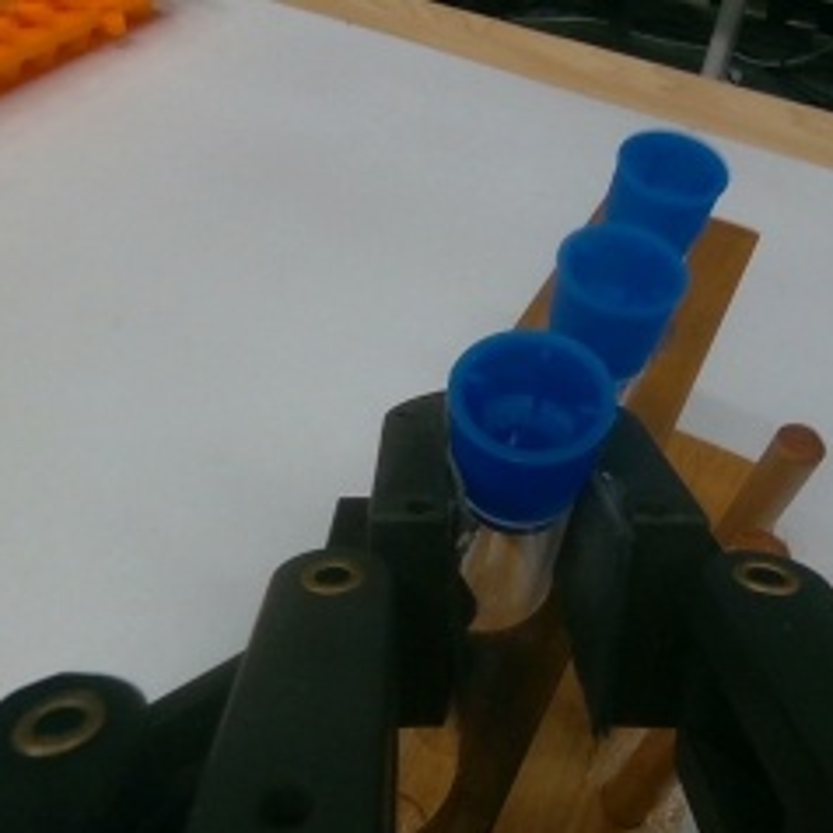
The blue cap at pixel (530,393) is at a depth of 8.4cm.
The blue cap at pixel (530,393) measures 1.6cm across.
